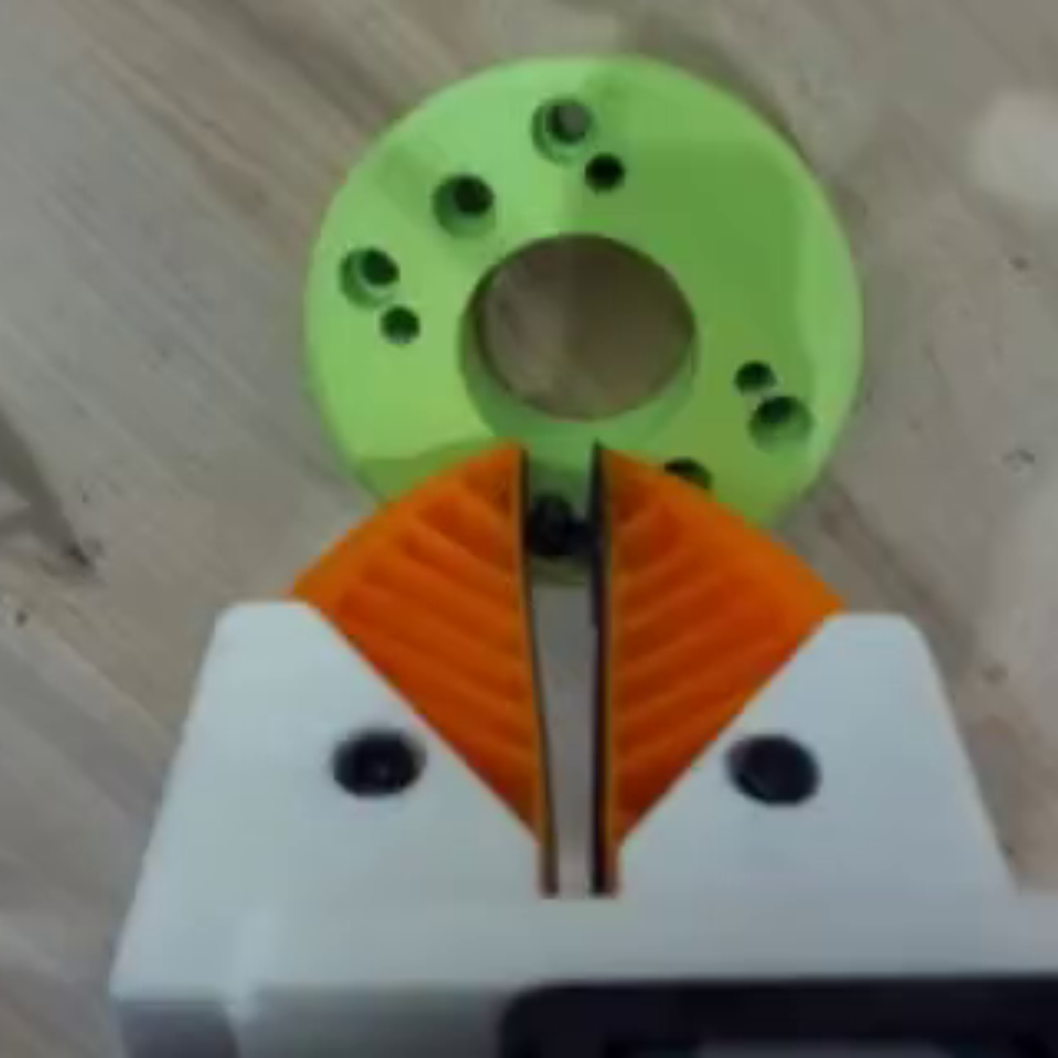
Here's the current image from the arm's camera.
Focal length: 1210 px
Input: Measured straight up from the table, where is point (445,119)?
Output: approximately 2.0 centimeters
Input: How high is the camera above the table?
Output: approximately 20.4 centimeters
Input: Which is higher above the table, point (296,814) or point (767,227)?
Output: point (296,814)
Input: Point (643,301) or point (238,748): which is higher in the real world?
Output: point (238,748)
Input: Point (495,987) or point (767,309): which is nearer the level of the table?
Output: point (767,309)
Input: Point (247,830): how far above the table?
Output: approximately 12.5 centimeters
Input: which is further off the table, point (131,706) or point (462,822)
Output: point (462,822)
